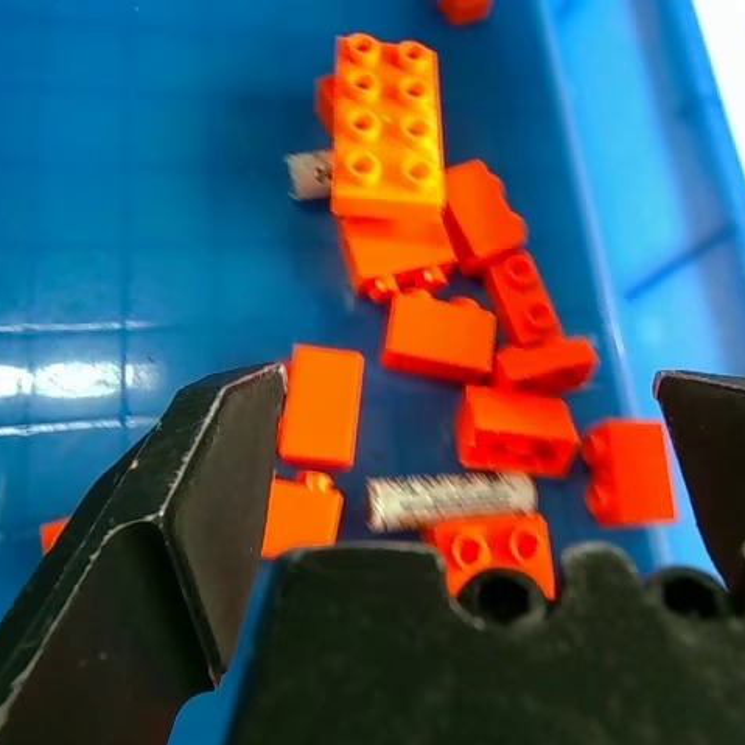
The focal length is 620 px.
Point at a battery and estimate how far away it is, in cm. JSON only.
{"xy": [403, 504], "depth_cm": 15.3}
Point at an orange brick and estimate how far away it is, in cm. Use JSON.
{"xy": [318, 434], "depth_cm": 15.3}
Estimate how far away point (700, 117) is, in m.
0.17
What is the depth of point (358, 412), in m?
0.17
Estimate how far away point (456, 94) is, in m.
0.21
